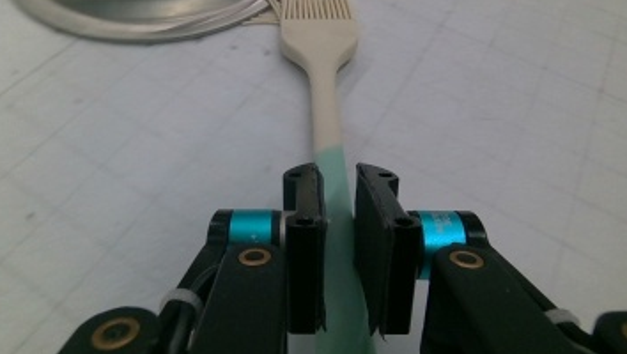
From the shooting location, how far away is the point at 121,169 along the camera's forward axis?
0.425 ft

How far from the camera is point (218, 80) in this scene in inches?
6.04

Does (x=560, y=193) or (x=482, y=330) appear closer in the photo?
(x=482, y=330)

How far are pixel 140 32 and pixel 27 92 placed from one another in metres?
0.050

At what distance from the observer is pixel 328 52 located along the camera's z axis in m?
0.157

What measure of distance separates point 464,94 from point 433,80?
1.4 centimetres

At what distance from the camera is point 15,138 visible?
5.20 inches

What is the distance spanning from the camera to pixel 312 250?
0.232 feet

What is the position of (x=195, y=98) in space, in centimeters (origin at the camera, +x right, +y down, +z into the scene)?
(-4.6, -3.1, 14.8)

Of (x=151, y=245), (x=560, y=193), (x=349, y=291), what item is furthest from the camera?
(x=560, y=193)

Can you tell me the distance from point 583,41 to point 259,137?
0.522 feet

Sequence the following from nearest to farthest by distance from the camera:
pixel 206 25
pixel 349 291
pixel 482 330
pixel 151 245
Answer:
pixel 482 330
pixel 349 291
pixel 151 245
pixel 206 25

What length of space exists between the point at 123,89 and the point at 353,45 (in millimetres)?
94

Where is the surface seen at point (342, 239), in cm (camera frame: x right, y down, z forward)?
(0.7, 1.6, 9.8)

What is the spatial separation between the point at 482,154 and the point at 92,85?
15.1cm

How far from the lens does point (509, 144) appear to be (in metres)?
0.148

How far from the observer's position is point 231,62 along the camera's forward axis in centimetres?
15.9

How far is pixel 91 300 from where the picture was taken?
107 millimetres

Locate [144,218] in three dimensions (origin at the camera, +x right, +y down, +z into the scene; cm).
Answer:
(-5.4, 1.3, 12.1)

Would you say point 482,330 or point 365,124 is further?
point 365,124

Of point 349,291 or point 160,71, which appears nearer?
point 349,291

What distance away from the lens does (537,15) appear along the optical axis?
0.625 feet

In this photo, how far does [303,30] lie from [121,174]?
93 mm
